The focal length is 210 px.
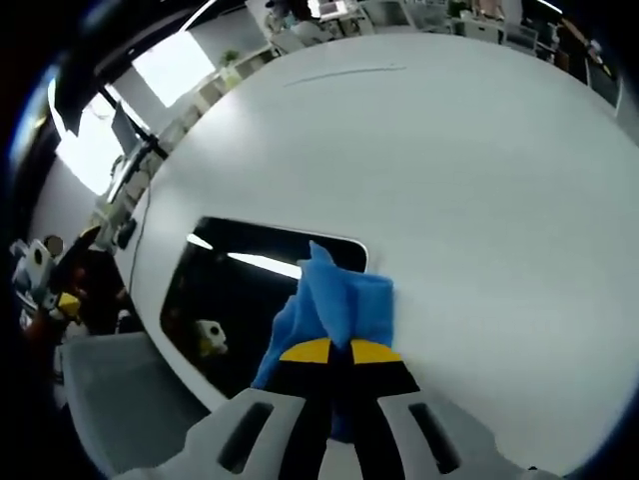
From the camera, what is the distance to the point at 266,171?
0.24 m

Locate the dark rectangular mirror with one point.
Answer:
(236, 289)

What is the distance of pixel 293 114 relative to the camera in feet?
0.96

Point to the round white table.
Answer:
(480, 169)

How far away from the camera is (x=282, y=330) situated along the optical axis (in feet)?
0.42

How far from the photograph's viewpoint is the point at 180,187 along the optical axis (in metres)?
0.33

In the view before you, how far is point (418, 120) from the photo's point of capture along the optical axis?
0.651ft

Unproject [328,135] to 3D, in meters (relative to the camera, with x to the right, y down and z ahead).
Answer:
(-0.001, -0.132, 0.230)

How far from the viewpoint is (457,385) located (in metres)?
0.09

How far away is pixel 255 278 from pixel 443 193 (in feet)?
0.56

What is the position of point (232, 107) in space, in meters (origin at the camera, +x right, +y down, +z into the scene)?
(-0.286, -0.401, 0.471)

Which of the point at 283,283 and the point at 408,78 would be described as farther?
the point at 408,78

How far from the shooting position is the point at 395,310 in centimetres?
12.7

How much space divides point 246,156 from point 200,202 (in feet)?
0.32

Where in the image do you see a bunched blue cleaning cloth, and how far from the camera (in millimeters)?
(333, 299), 114 millimeters

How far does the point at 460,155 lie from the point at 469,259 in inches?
4.20

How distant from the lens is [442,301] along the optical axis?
0.12 m

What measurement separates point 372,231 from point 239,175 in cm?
20.2

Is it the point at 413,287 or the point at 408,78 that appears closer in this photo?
the point at 413,287

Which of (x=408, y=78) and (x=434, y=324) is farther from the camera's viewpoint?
(x=408, y=78)
